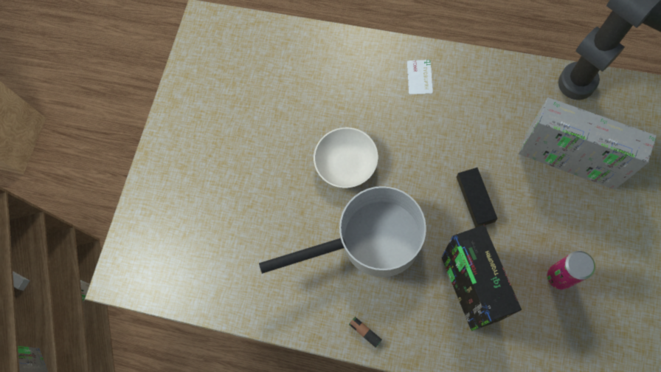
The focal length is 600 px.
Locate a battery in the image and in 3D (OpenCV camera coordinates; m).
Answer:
(365,332), at (0.070, 0.291, 1.202)

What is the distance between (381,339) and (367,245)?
19.4 cm

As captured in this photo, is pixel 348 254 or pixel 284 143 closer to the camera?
pixel 348 254

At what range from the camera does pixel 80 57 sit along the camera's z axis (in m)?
2.438

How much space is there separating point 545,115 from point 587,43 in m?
0.178

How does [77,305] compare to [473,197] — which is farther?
[77,305]

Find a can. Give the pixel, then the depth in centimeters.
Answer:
(571,270), 110.0 centimeters

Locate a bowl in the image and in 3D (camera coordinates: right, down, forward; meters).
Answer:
(345, 157), at (0.033, -0.063, 1.338)

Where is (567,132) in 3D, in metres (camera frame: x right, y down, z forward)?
(0.450, -0.102, 1.148)

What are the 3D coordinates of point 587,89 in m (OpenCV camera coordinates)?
(0.559, -0.209, 1.314)

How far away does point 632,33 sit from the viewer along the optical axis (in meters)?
2.299

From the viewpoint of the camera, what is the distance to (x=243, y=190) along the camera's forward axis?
4.382 ft

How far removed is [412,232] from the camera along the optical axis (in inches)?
50.20

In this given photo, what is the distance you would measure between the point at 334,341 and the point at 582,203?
0.593m

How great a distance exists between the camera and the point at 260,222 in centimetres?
131.0

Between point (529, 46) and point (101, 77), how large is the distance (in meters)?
1.676

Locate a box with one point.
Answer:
(479, 278)

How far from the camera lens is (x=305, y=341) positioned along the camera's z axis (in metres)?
1.226

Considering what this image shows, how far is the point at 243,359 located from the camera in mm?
2028

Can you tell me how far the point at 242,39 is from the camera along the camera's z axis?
4.773 ft
